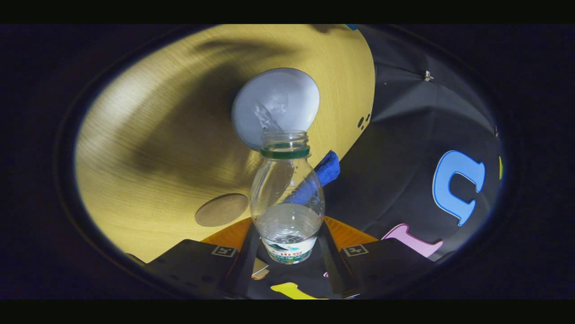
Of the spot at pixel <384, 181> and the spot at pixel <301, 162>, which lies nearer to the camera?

The spot at pixel <301, 162>

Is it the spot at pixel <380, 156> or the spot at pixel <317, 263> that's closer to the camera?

The spot at pixel <317, 263>

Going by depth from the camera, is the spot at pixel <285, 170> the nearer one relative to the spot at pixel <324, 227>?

Yep

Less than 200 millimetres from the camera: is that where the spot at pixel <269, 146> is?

Yep

